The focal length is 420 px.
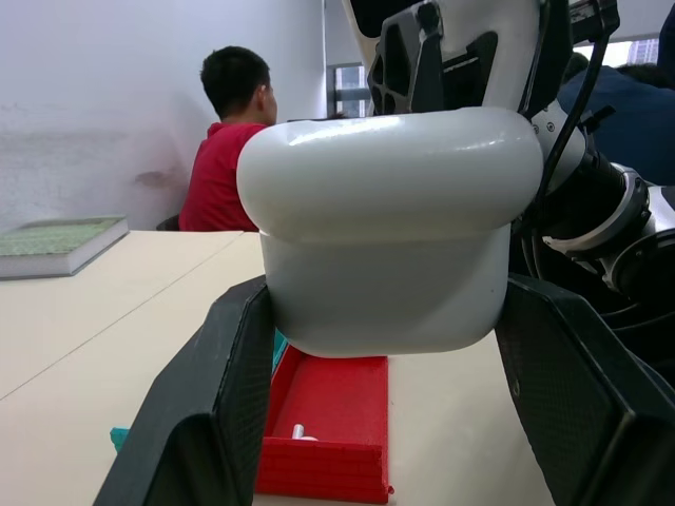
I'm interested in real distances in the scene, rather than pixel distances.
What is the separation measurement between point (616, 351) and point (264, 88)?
1105 mm

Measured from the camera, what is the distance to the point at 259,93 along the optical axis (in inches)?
41.11

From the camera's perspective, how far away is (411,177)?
0.069m

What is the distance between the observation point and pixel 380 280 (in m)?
0.083

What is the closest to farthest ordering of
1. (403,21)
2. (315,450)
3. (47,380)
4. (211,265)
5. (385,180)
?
(385,180) < (403,21) < (315,450) < (47,380) < (211,265)

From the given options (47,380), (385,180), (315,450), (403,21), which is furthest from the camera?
(47,380)

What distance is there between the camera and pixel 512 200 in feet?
0.235

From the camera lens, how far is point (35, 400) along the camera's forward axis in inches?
11.70

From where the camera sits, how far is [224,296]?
8.6cm

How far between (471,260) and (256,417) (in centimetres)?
5.0

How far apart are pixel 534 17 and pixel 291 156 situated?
0.090 metres

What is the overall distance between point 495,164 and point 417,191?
0.045 ft

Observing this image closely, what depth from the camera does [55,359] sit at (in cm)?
34.9

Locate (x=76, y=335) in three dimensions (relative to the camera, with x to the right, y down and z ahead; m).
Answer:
(-0.246, 0.077, 0.388)

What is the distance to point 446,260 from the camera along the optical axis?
0.265 feet

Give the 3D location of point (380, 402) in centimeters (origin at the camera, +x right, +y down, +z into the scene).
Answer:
(3.0, 10.3, 28.7)

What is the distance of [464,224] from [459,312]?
20 mm

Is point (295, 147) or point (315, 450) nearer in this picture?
point (295, 147)

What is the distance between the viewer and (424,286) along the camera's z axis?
0.271 feet

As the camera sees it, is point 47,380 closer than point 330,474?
No

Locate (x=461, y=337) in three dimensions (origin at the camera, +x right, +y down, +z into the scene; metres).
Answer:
(0.026, 0.017, 0.086)

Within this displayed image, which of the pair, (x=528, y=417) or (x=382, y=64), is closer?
(x=528, y=417)

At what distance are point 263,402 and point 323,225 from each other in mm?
36
